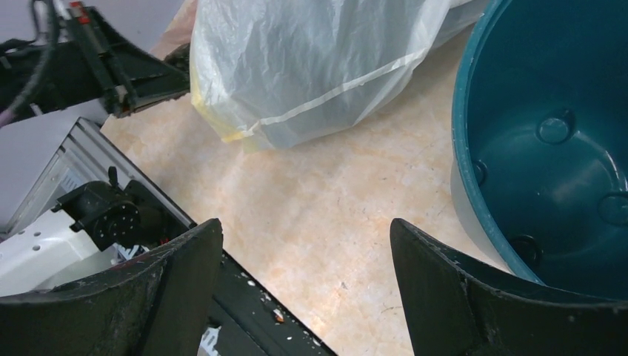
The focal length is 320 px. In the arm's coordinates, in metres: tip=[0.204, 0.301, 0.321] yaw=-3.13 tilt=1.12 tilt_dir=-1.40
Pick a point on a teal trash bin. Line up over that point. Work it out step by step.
Teal trash bin: at (539, 122)
Where the gripper would land: (377, 245)
Error right in the picture ~ 0.206 m
Error up in the picture ~ 0.145 m
Picture right, in the arm's axes = (cos(yaw), sin(yaw)) = (cos(-3.13), sin(-3.13)) = (-1.000, -0.012)
Picture up, in the arm's axes = (-sin(yaw), cos(yaw)) = (0.012, -1.000)
Move = error right * picture right + error up * picture up = 0.206 * (-1.000, -0.012) + 0.145 * (0.012, -1.000) = (-0.204, -0.147) m
Target = tip + move = (0.204, 0.301) + (-0.204, -0.147) = (0.000, 0.154) m
Length of the move = sqrt((-0.204)**2 + (-0.147)**2) = 0.251 m
Already lined up (within 0.02 m)? 0.251 >= 0.02, so no
